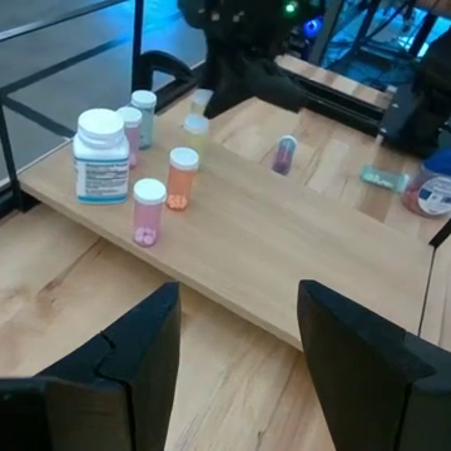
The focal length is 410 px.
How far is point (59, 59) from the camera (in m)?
2.409
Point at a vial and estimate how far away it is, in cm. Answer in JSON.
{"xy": [186, 157], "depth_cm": 37.2}
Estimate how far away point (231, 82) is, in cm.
39.5
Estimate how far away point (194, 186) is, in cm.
44.0
